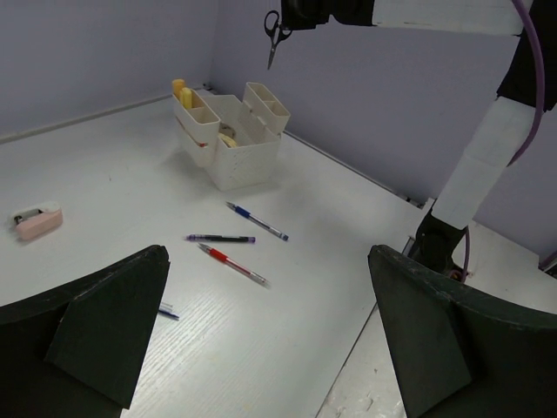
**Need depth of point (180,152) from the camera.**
Approximately 72.8 centimetres.

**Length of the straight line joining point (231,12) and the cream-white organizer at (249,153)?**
Straight line: 51.8 centimetres.

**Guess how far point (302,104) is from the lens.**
Approximately 92.0 centimetres.

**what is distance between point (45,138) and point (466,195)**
It's about 74.6 centimetres.

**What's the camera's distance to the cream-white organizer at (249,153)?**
Roughly 63.3 centimetres.

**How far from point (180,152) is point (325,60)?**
It comes to 42.1 centimetres.

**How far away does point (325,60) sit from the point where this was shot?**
Looks like 83.2 centimetres.

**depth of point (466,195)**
Approximately 47.8 centimetres.

